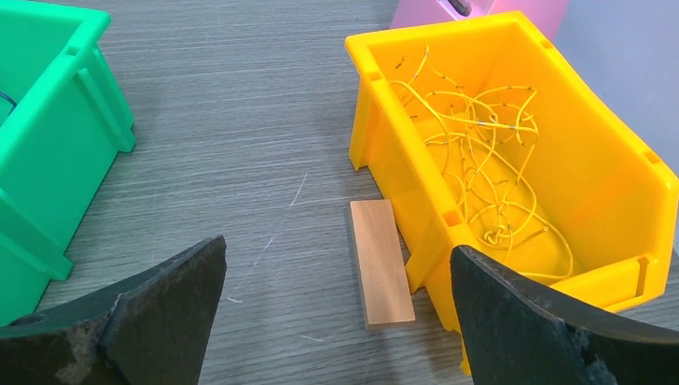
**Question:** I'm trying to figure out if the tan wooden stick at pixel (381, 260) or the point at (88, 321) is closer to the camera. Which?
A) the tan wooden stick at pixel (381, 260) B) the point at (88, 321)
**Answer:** B) the point at (88, 321)

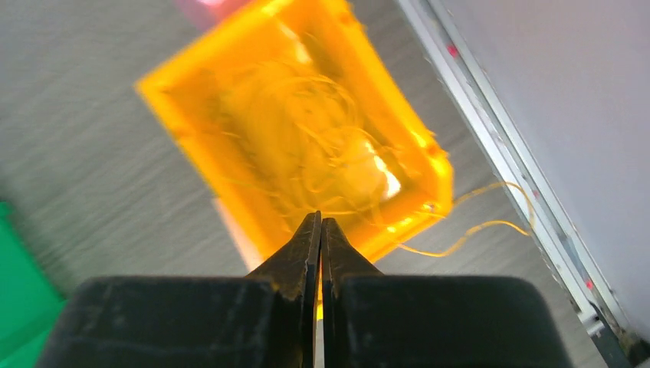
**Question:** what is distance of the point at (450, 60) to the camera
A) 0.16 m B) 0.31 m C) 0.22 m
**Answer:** B) 0.31 m

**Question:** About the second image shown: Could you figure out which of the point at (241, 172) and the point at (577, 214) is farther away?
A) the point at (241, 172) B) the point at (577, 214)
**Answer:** B) the point at (577, 214)

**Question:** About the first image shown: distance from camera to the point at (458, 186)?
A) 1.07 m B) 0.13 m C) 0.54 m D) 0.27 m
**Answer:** D) 0.27 m

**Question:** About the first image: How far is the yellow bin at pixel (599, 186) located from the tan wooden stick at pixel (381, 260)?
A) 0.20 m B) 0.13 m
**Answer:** B) 0.13 m

